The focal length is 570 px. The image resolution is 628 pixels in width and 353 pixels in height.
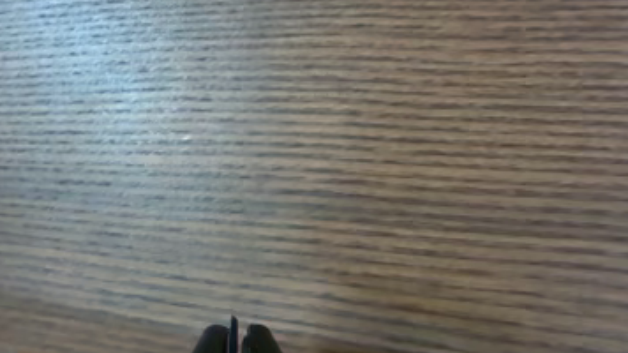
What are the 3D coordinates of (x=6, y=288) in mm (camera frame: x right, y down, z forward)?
(-76, 28, 135)

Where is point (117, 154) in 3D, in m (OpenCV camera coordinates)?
(-0.044, -0.005, 0.124)

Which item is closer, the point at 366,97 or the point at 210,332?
the point at 210,332

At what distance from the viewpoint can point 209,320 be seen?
0.405ft

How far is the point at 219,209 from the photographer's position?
120mm

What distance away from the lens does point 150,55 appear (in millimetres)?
119

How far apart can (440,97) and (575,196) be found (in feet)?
0.093

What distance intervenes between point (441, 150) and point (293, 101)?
3.0 cm

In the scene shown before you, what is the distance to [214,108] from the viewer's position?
118 mm

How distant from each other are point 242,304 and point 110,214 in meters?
0.036

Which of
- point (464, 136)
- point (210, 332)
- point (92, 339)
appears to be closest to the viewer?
point (210, 332)

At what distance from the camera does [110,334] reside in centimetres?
12.9

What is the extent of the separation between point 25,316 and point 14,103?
0.052m

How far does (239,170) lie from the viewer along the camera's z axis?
0.118 meters

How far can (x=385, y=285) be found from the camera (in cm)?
11.4

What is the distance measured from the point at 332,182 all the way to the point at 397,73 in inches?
0.96

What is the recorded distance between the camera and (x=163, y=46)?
0.389 feet

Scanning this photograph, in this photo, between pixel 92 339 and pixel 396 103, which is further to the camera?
pixel 92 339

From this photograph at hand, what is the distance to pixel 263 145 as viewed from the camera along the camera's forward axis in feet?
0.382

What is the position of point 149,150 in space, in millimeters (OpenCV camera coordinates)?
(-36, -6, 122)

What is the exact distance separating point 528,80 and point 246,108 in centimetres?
5.3

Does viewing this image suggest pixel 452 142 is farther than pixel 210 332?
Yes

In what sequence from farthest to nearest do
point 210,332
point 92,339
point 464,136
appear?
1. point 92,339
2. point 464,136
3. point 210,332
